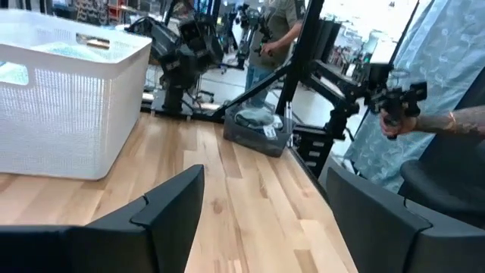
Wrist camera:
- gripper pushed 20 centimetres where it points... still short of the white laundry basket at (x=70, y=109)?
- yes
- Q: lateral offset of the white laundry basket at (x=70, y=109) from the end effector's fingertips. Round it.
- I'd say 27 centimetres left.
